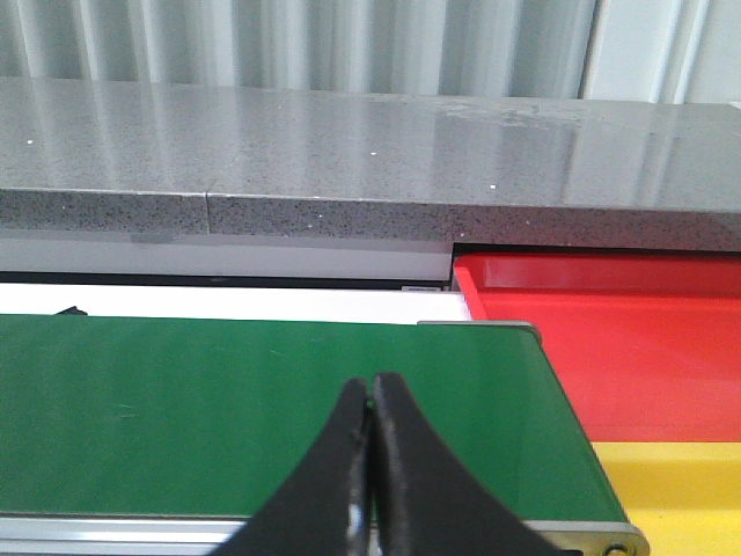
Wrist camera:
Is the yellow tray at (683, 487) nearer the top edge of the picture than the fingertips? No.
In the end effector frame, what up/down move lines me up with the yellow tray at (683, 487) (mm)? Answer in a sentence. Nudge it 154 mm down.
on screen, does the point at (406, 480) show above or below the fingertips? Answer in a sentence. The point at (406, 480) appears below the fingertips in the photo.
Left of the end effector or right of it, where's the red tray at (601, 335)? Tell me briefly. Should be right.
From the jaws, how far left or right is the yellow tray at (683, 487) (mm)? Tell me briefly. About 170 mm right.
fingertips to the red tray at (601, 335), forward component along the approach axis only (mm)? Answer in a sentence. I'd say 332 mm.
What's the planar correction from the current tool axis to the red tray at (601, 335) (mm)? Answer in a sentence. It's 191 mm right and 153 mm down in the gripper's frame.
